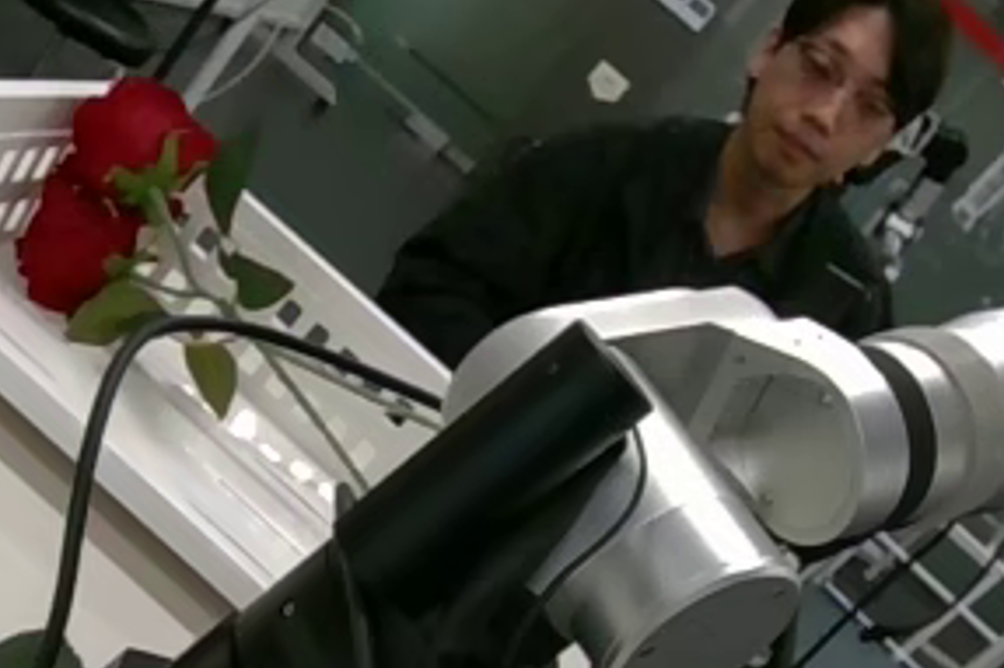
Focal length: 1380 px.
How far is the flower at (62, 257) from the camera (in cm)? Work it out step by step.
Actual size: about 7.2 cm
Edge pixels: (35, 301), (99, 201)
Size in pixels = sqrt((99 - 35)^2 + (301 - 201)^2) = 119 px
Distance = focal length * actual size / size in pixels = 1380 * 7.2 / 119 = 83.5 cm
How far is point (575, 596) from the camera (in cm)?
39.8
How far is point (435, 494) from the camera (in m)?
0.394
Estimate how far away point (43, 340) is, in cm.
81.5
